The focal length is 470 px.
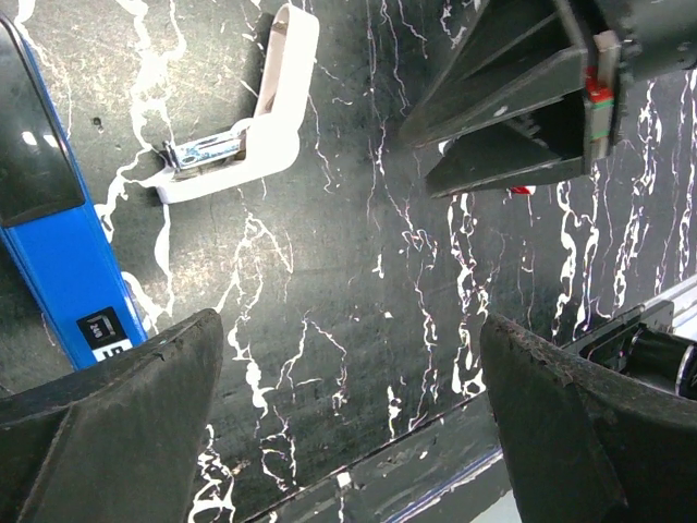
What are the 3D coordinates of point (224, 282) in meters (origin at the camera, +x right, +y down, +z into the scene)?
(-0.063, 0.011, 0.243)

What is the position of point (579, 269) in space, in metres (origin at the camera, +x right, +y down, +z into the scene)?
(0.221, 0.008, 0.443)

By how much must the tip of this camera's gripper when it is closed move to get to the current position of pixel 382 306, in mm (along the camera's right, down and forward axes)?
(22, 10, 158)

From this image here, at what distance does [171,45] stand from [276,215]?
9.2 centimetres

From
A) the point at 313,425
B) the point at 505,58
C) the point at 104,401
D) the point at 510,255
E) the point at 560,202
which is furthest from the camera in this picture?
the point at 560,202

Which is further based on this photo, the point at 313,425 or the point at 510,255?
the point at 510,255

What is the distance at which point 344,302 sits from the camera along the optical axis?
28.9 centimetres

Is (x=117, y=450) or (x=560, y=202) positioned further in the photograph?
(x=560, y=202)

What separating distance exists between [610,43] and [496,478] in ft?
1.225

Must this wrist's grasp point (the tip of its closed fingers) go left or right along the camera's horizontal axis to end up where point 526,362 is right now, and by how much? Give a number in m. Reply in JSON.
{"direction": "right", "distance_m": 0.040}

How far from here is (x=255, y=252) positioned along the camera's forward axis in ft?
0.819

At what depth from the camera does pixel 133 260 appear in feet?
0.709

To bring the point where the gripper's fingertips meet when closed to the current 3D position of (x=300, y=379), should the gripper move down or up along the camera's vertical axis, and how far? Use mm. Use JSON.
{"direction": "down", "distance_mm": 51}

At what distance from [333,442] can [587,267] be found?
0.304 m

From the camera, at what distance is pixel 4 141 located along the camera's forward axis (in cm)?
13.8

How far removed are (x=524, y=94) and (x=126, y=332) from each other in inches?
7.31

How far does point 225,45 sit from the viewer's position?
222mm

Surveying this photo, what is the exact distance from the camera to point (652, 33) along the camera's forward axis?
197 millimetres

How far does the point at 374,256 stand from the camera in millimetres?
296

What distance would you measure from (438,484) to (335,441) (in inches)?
4.96

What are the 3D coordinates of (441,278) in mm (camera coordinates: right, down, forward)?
(67, 12, 335)

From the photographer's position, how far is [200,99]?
220 mm

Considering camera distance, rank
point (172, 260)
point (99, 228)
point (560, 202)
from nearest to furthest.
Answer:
point (99, 228), point (172, 260), point (560, 202)

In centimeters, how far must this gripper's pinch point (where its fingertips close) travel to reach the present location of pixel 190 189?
10.5

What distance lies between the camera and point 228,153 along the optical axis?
22.2 centimetres

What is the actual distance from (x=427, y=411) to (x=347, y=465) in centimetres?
7.4
